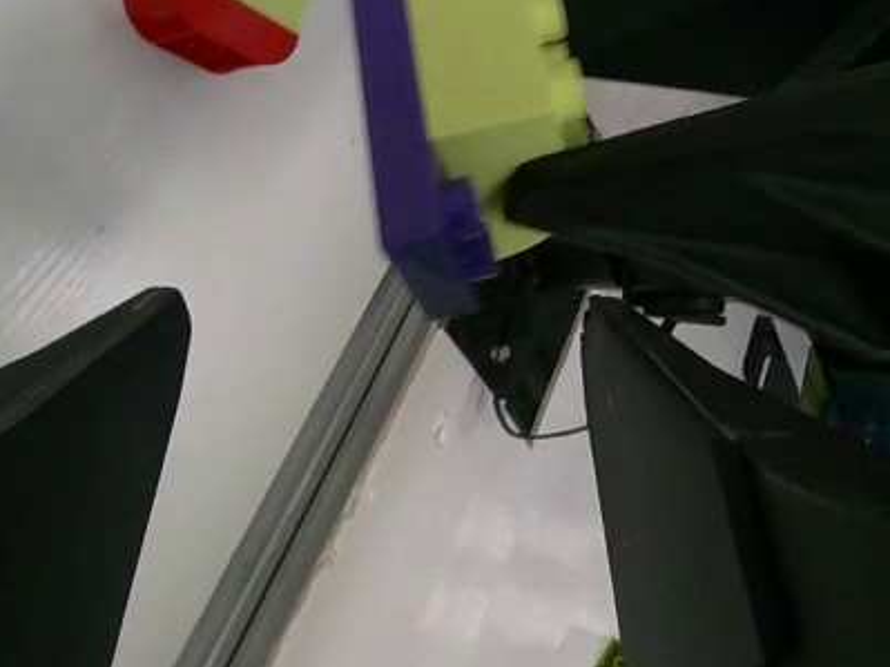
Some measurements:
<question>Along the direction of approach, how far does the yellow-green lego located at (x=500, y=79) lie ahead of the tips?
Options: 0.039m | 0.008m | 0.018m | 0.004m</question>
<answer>0.018m</answer>
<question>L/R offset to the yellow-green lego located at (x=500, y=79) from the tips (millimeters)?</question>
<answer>right by 20mm</answer>
